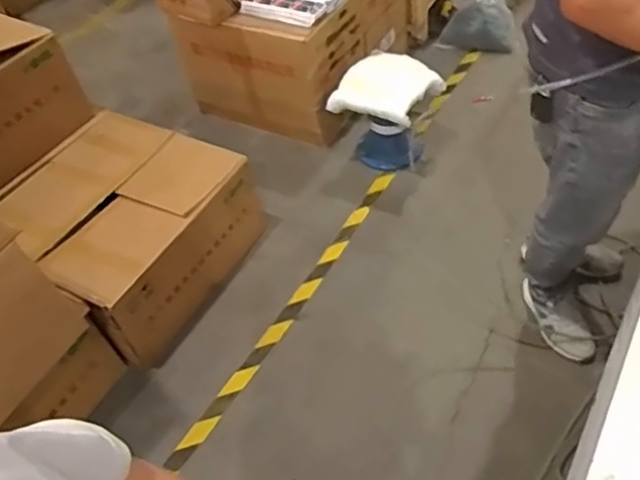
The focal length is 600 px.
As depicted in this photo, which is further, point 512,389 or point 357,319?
point 357,319

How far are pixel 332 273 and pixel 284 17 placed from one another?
2.818ft

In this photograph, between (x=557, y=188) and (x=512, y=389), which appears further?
(x=512, y=389)

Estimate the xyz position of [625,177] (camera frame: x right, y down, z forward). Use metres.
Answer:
(0.546, -0.111, 1.048)

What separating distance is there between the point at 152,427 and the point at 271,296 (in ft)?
1.535

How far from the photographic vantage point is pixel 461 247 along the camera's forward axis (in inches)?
73.22

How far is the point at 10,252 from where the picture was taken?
1.238 m

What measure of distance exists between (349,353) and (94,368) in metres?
0.637

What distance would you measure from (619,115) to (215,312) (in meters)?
1.196

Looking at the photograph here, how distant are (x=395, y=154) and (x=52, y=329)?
1.230m

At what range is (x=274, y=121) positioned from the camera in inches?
86.88

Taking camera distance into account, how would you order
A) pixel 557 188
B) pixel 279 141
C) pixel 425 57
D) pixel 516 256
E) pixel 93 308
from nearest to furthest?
pixel 557 188 < pixel 93 308 < pixel 516 256 < pixel 279 141 < pixel 425 57

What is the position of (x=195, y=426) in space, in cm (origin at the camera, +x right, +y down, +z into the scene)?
(-31.2, 46.6, 154.0)

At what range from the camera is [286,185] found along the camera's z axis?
2077 mm

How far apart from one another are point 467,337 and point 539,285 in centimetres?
23.5

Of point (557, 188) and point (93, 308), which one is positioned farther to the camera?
point (93, 308)

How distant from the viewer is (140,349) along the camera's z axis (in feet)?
5.405

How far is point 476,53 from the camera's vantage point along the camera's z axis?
249.6 cm

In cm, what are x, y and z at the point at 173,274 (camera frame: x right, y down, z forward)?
(-38.6, 9.2, 163.3)

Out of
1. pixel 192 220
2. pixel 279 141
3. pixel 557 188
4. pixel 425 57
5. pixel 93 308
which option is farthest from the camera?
pixel 425 57

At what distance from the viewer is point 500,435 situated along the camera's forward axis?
54.70 inches

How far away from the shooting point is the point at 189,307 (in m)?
1.729

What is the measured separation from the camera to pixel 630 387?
0.664 meters
